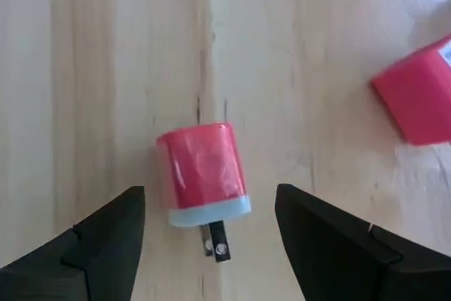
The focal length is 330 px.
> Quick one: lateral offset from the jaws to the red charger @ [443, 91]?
0.093 m right
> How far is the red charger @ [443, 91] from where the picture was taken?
0.130 m
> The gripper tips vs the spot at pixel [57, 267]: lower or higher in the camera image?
higher
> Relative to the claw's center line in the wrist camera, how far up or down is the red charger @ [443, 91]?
0.032 m up
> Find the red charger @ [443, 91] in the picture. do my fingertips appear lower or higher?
lower
